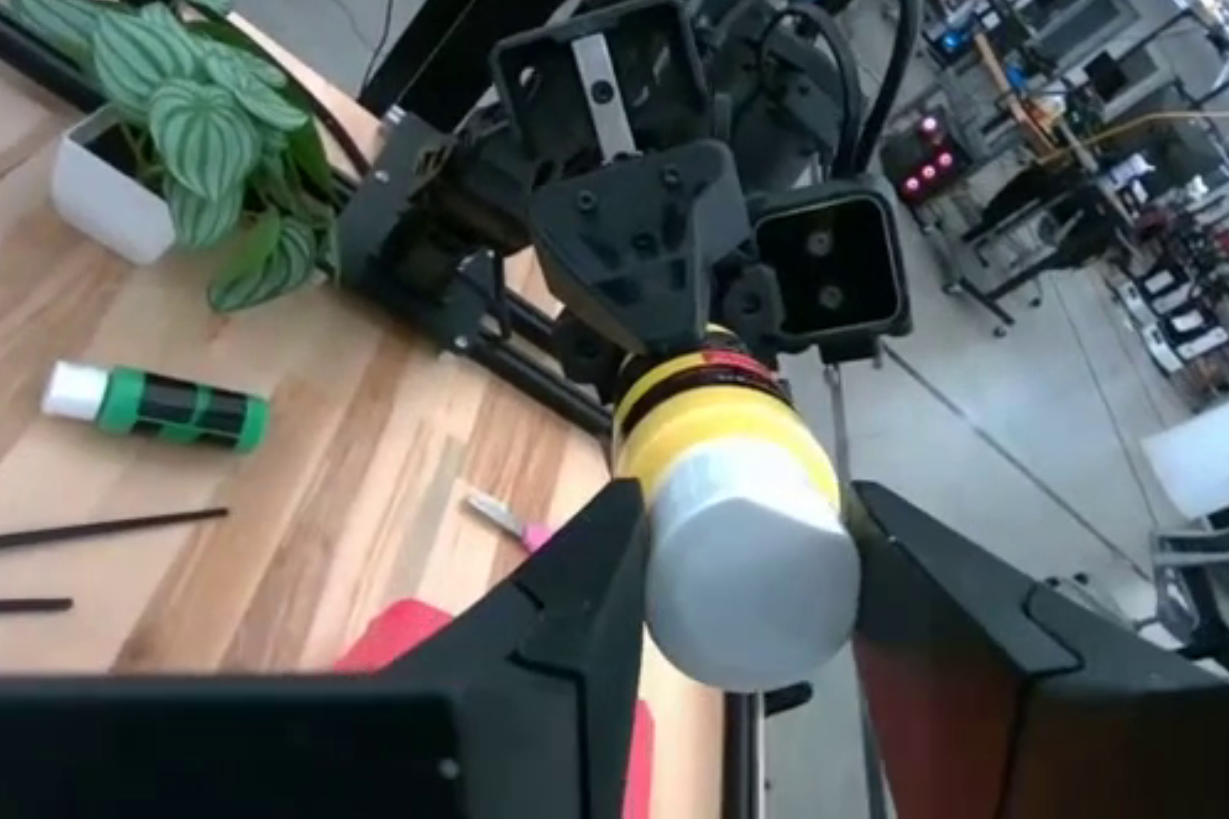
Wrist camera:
How wide do my fingers need to spread to hold the paint bottle seen at (139, 402)? Tell me briefly.
3.2 cm, roughly.
Tell me how far into the scene the paint bottle seen at (139, 402) sits, measured from the camera. Tell me briefly.
Somewhere near 40.9 cm.
